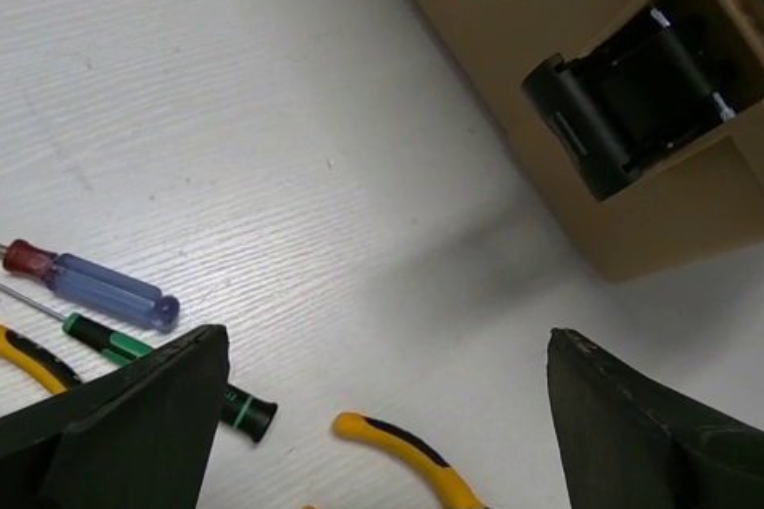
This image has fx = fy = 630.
Input: Counting objects from the left edge of the photo, would the blue-handled screwdriver at pixel (x=82, y=281) be counted before the black side latch at pixel (x=623, y=105)?
A. yes B. no
Output: A
Input: Which side of the green-handled screwdriver at pixel (x=249, y=413) is the inner side, facing the blue-handled screwdriver at pixel (x=82, y=281), in the image, right or left?
A. right B. left
Output: B
Input: Was the camera aimed too far right to have the black side latch at pixel (x=623, y=105) centred?
A. no B. yes
Output: A
Input: A crop window starts centred on the image; to bring it closer to the green-handled screwdriver at pixel (x=249, y=413), should it slide right or left?
A. right B. left
Output: B
